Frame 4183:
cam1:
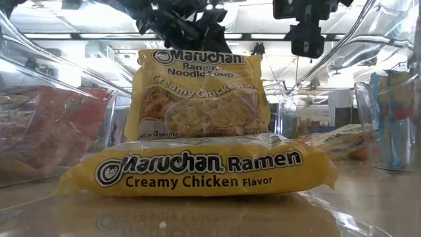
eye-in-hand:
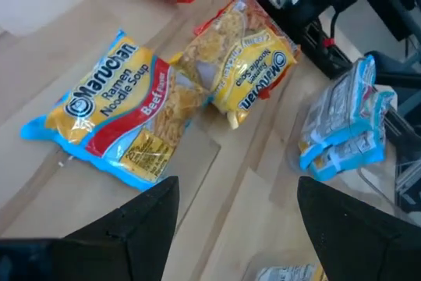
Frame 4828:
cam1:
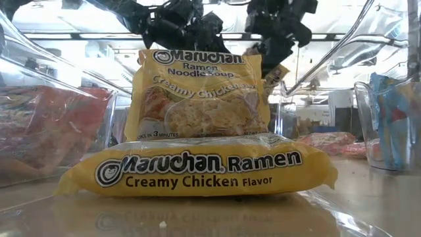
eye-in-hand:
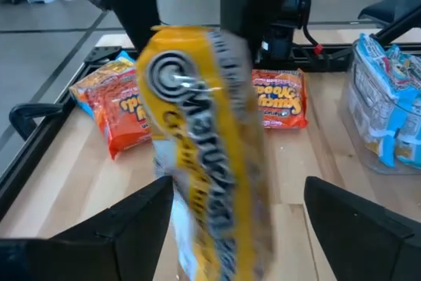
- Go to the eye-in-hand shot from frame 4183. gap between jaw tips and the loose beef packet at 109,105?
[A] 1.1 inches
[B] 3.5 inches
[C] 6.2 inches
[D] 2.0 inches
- C
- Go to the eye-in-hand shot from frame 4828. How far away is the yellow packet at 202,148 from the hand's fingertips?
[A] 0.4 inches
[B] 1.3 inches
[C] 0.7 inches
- B
